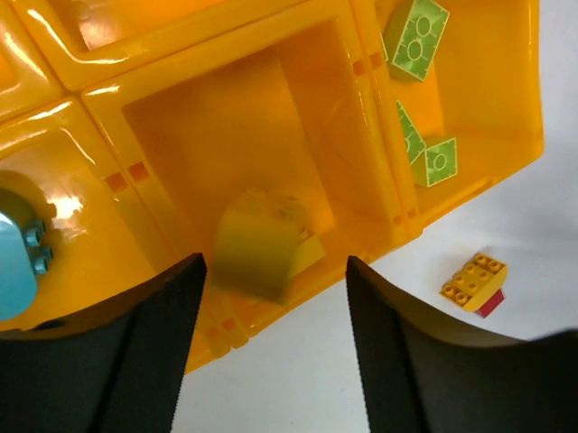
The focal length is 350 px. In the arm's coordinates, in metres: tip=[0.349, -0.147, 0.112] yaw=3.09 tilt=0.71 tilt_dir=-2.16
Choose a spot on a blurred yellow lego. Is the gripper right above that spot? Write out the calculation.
Blurred yellow lego: at (262, 244)
Where the gripper would land: (259, 246)
Gap right in the image: about 0.001 m
Gap up in the image: about 0.001 m
Image right, in the arm's axes = (cos(yaw), sin(yaw)) = (cos(3.09), sin(3.09)) = (-0.999, 0.052)
Image up, in the arm's axes = (-sin(yaw), cos(yaw)) = (-0.052, -0.999)
Move = gap right * image right + gap up * image up = 0.001 * (-0.999, 0.052) + 0.001 * (-0.052, -0.999) = (-0.001, -0.001) m
Goal = tip + move = (0.349, -0.147) + (-0.001, -0.001) = (0.348, -0.148) m
Distance to move = sqrt((-0.001)^2 + (-0.001)^2) = 0.001 m
Lined up (within 0.02 m)? 0.001 < 0.02, so yes
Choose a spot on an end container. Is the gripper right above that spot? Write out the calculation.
End container: at (506, 91)
Where the gripper would land: (259, 246)
Gap right in the image: about 0.180 m
Gap up in the image: about 0.075 m
Image right, in the arm's axes = (cos(yaw), sin(yaw)) = (cos(3.09), sin(3.09)) = (-0.999, 0.052)
Image up, in the arm's axes = (-sin(yaw), cos(yaw)) = (-0.052, -0.999)
Move = gap right * image right + gap up * image up = 0.180 * (-0.999, 0.052) + 0.075 * (-0.052, -0.999) = (-0.184, -0.066) m
Goal = tip + move = (0.349, -0.147) + (-0.184, -0.066) = (0.165, -0.213) m
Distance to move = sqrt((-0.184)^2 + (-0.066)^2) = 0.195 m
Lined up (within 0.02 m)? 0.195 >= 0.02, so no
